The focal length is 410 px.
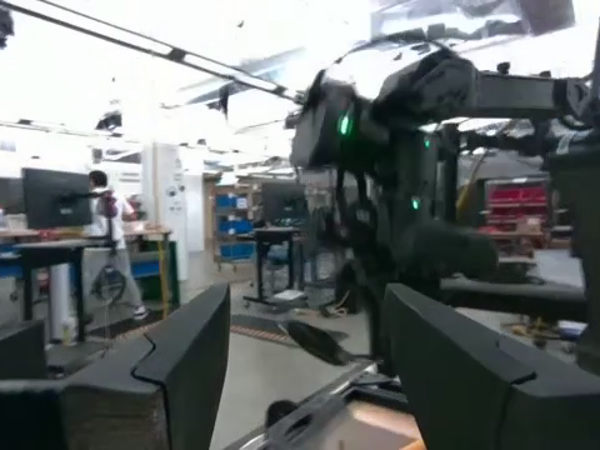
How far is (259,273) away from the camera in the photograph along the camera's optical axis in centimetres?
473.3

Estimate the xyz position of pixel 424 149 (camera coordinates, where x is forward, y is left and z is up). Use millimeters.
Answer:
(360, -107, 66)

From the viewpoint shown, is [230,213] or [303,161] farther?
[230,213]

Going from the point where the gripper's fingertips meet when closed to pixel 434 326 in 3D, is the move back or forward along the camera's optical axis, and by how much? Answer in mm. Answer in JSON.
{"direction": "back", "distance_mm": 29}

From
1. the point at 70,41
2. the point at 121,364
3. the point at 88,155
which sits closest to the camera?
the point at 121,364

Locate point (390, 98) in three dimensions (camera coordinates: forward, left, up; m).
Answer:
(0.358, -0.078, 0.110)

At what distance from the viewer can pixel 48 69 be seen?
4.437 meters

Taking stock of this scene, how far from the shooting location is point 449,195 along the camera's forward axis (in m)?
1.024

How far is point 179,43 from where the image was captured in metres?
4.293

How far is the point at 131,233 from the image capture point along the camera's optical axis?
411.3 cm

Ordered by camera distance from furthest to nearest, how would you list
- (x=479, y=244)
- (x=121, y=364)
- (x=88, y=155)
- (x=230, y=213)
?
1. (x=230, y=213)
2. (x=88, y=155)
3. (x=479, y=244)
4. (x=121, y=364)

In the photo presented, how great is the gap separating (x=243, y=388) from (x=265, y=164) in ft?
12.231

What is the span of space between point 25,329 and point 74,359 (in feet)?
2.951

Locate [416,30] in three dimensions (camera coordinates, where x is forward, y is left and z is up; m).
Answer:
(3.959, -1.113, 1.863)

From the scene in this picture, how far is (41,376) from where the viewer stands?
86.51 inches

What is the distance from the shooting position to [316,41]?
4423 mm

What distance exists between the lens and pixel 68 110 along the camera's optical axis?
16.374ft

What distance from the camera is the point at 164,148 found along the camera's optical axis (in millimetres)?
5457

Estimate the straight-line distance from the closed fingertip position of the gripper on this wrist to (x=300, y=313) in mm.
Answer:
4428

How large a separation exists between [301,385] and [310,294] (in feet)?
7.317

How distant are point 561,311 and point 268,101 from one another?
518.3cm

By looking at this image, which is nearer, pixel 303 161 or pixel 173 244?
pixel 303 161

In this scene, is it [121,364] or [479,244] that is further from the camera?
[479,244]

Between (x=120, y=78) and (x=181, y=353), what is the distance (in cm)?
583.5

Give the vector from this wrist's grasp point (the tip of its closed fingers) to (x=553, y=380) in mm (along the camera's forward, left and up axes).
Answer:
(-49, -34, -3)

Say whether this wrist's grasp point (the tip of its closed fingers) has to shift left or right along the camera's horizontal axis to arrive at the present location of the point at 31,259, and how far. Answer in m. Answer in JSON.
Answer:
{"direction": "left", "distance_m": 1.938}

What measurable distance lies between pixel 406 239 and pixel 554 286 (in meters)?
0.731
